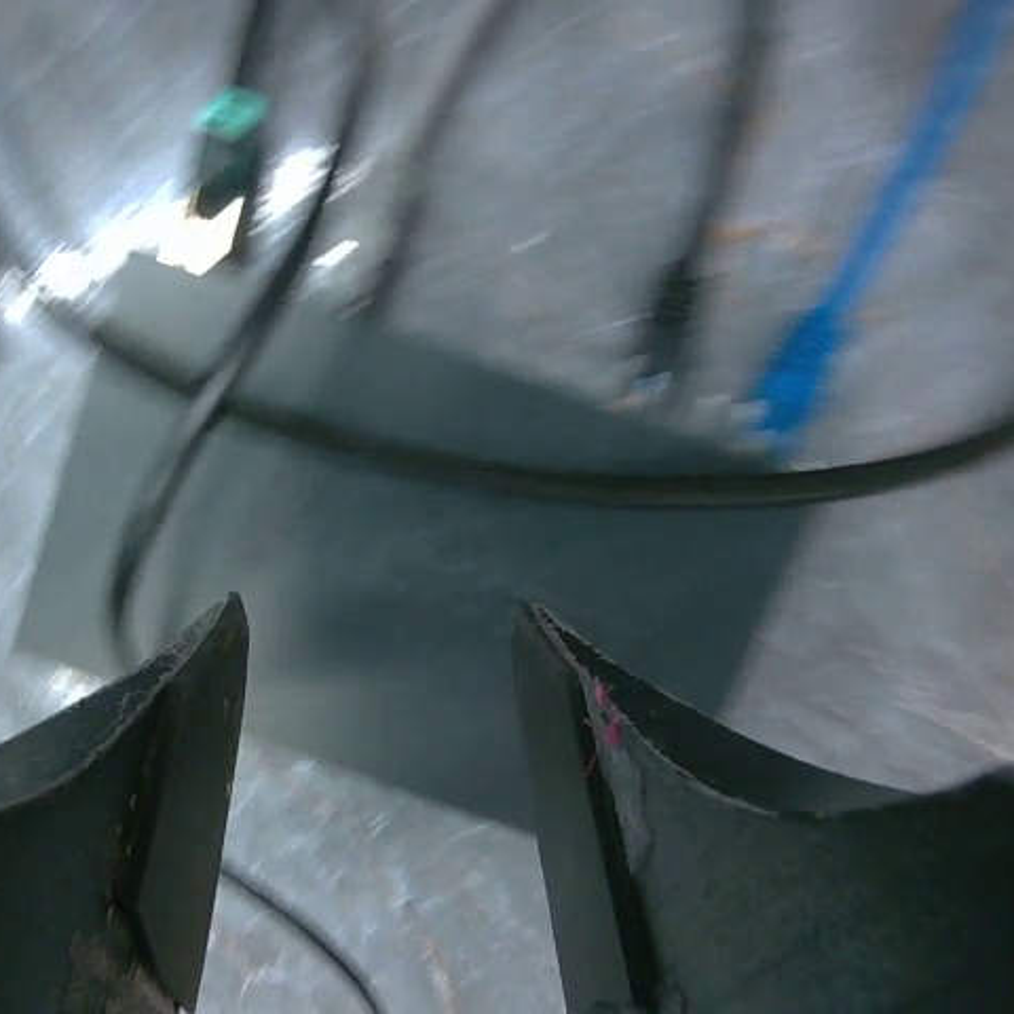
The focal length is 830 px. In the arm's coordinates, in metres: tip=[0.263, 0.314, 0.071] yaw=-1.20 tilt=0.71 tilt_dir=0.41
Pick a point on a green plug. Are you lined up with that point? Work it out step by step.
Green plug: pixel (224, 119)
Where the gripper would land if lowered vertically: (387, 558)
Error right in the image ~ -0.037 m
Error up in the image ~ 0.103 m
Image right, in the arm's axes = (cos(yaw), sin(yaw)) = (cos(-1.20), sin(-1.20)) = (0.362, -0.932)
Image up, in the arm's axes = (-sin(yaw), cos(yaw)) = (0.932, 0.362)
Move = error right * image right + error up * image up = -0.037 * (0.362, -0.932) + 0.103 * (0.932, 0.362) = (0.083, 0.072) m
Goal = tip + move = (0.263, 0.314) + (0.083, 0.072) = (0.346, 0.386) m
Distance to move = sqrt(0.083**2 + 0.072**2) = 0.110 m
Lined up (within 0.02 m)? 0.110 >= 0.02, so no
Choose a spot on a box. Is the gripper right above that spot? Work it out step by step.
Box: pixel (415, 529)
Where the gripper would land if lowered vertically: (387, 558)
Error right in the image ~ 0.007 m
Error up in the image ~ 0.007 m
Image right, in the arm's axes = (cos(yaw), sin(yaw)) = (cos(-1.20), sin(-1.20)) = (0.362, -0.932)
Image up, in the arm's axes = (-sin(yaw), cos(yaw)) = (0.932, 0.362)
Move = error right * image right + error up * image up = 0.007 * (0.362, -0.932) + 0.007 * (0.932, 0.362) = (0.009, -0.004) m
Goal = tip + move = (0.263, 0.314) + (0.009, -0.004) = (0.272, 0.310) m
Distance to move = sqrt(0.009**2 + (-0.004)**2) = 0.010 m
Lined up (within 0.02 m)? 0.010 < 0.02, so yes
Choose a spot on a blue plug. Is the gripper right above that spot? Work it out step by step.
Blue plug: pixel (799, 372)
Where the gripper would land if lowered vertically: (387, 558)
Error right in the image ~ 0.096 m
Error up in the image ~ 0.045 m
Image right, in the arm's axes = (cos(yaw), sin(yaw)) = (cos(-1.20), sin(-1.20)) = (0.362, -0.932)
Image up, in the arm's axes = (-sin(yaw), cos(yaw)) = (0.932, 0.362)
Move = error right * image right + error up * image up = 0.096 * (0.362, -0.932) + 0.045 * (0.932, 0.362) = (0.077, -0.073) m
Goal = tip + move = (0.263, 0.314) + (0.077, -0.073) = (0.340, 0.241) m
Distance to move = sqrt(0.077**2 + (-0.073)**2) = 0.106 m
Lined up (within 0.02 m)? 0.106 >= 0.02, so no
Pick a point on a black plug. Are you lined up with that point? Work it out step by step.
Black plug: pixel (662, 339)
Where the gripper would land if lowered vertically: (387, 558)
Error right in the image ~ 0.065 m
Error up in the image ~ 0.053 m
Image right, in the arm's axes = (cos(yaw), sin(yaw)) = (cos(-1.20), sin(-1.20)) = (0.362, -0.932)
Image up, in the arm's axes = (-sin(yaw), cos(yaw)) = (0.932, 0.362)
Move = error right * image right + error up * image up = 0.065 * (0.362, -0.932) + 0.053 * (0.932, 0.362) = (0.073, -0.041) m
Goal = tip + move = (0.263, 0.314) + (0.073, -0.041) = (0.336, 0.273) m
Distance to move = sqrt(0.073**2 + (-0.041)**2) = 0.084 m
Lined up (within 0.02 m)? 0.084 >= 0.02, so no
